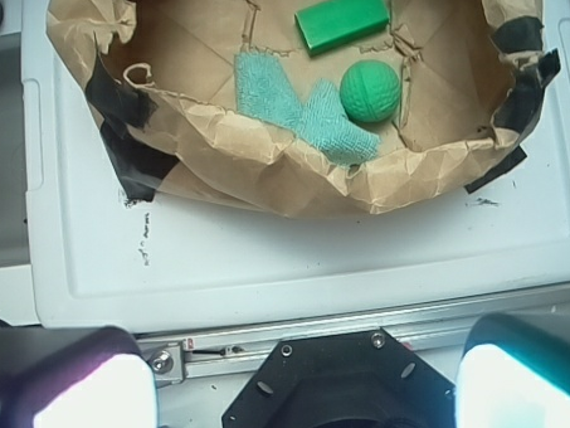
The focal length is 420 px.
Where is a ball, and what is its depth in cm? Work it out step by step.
Pixel: (370, 91)
Edges: (370, 61), (370, 123)
Apparent size = 123 - 61 = 62 px
Real size: about 4.1 cm
Depth = focal length * real size / apparent size = 420 * 4.1 / 62 = 27.8 cm
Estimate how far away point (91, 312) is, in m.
0.283
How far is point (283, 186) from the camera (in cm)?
18.7
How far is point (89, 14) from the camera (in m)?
0.201
